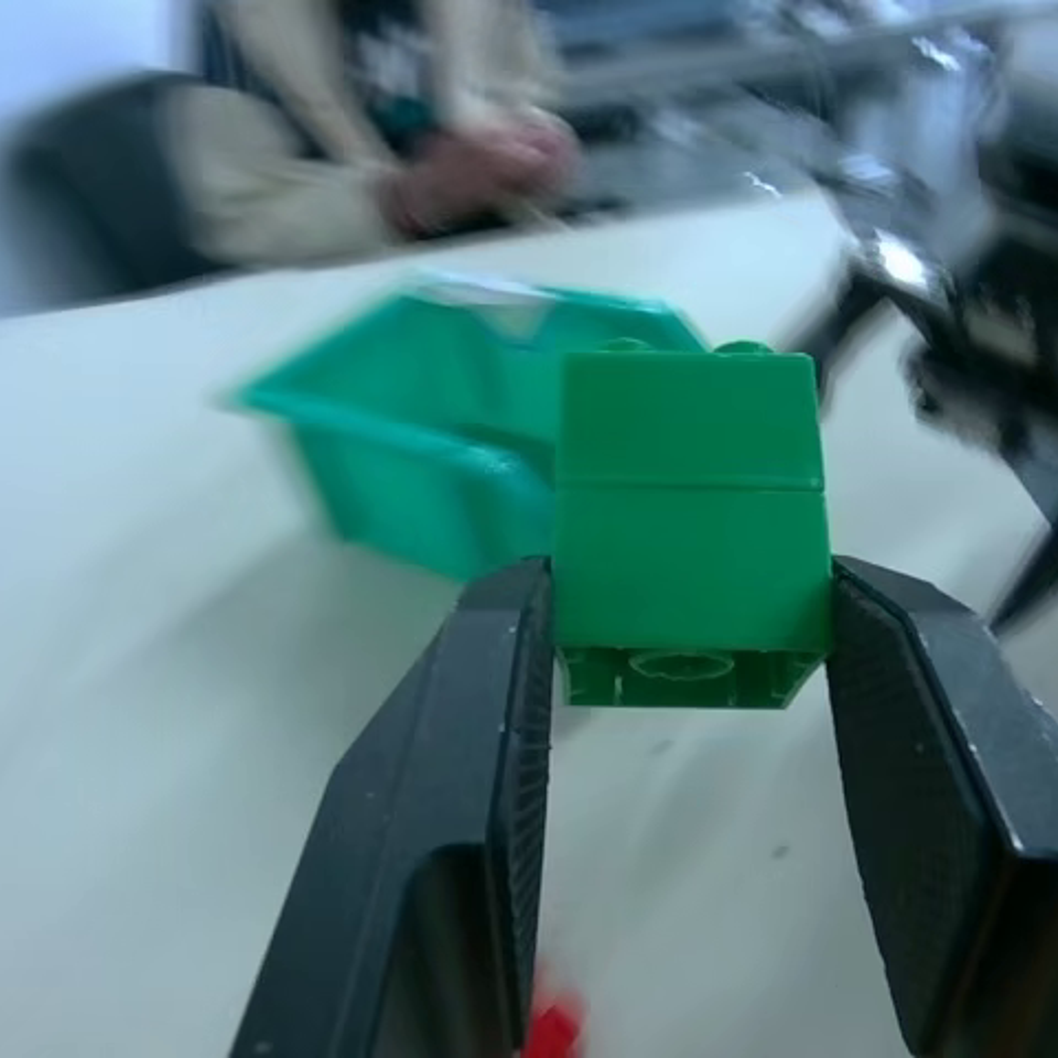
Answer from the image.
### Could you tell me whether the green block @ (691, 532) would fit into a gap 0.7 inches wide? (Y/N)
N

### How much distance lies between the green block @ (691, 532) and the seated person @ (362, 135), point to point?
34.6 inches

### What's the overall length of the green block @ (691, 532)?
1.8 inches

### what depth is the seated person @ (362, 135) at
33.2 inches

